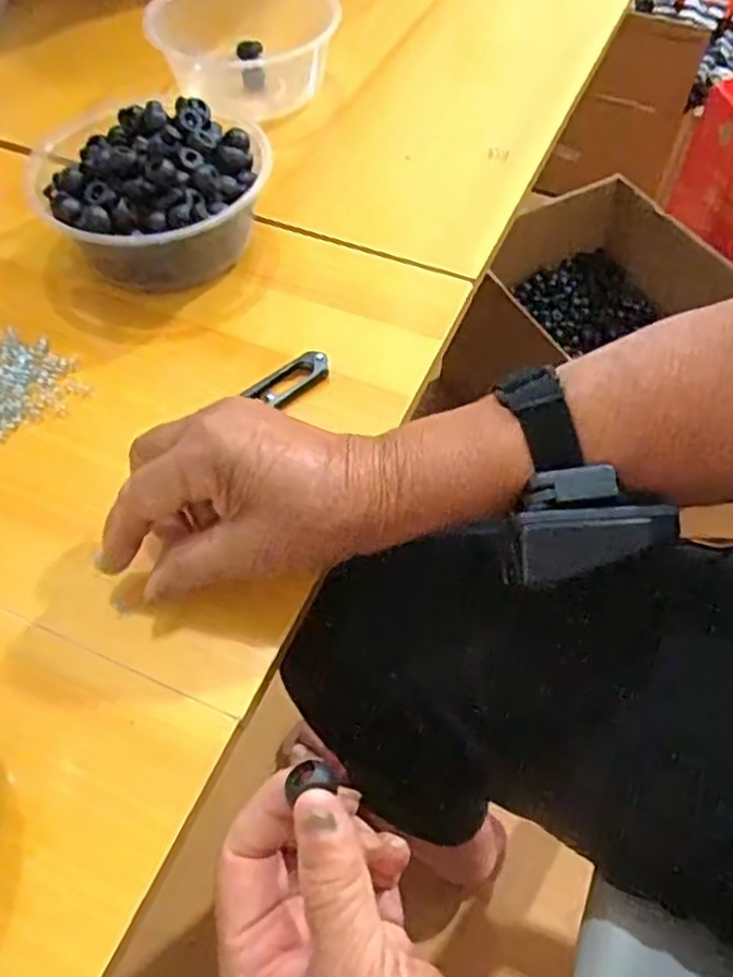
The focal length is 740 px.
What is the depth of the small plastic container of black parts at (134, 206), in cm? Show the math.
Opposite edges: (27, 173), (270, 173)
Real size ≈ 14.8 cm
Size in pixels = 270 − 27 = 243 px
Depth = focal length × real size ÷ size in pixels = 740 × 14.8 ÷ 243 = 45.1 cm
